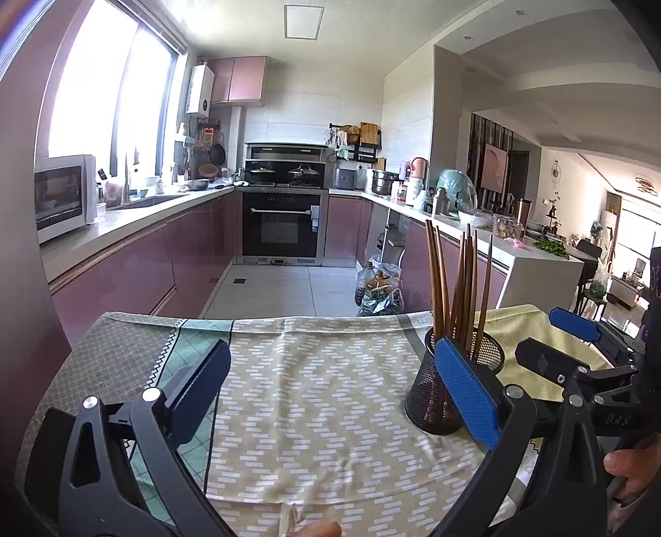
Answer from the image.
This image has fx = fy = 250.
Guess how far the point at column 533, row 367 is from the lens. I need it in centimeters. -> Around 10.8 cm.
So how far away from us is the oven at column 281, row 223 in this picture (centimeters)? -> Around 241.5 cm.
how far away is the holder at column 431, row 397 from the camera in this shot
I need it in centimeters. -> Around 21.6 cm.
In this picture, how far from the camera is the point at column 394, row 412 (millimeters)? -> Around 250 mm.
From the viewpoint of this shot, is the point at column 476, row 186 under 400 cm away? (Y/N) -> Y.
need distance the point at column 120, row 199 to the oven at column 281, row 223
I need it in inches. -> Around 60.8 in.
